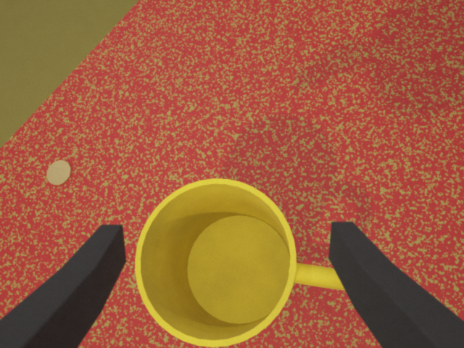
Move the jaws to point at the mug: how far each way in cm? 0.5 to the left; 9.6 down
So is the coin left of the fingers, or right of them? left
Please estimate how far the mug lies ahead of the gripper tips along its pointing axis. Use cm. 14.7
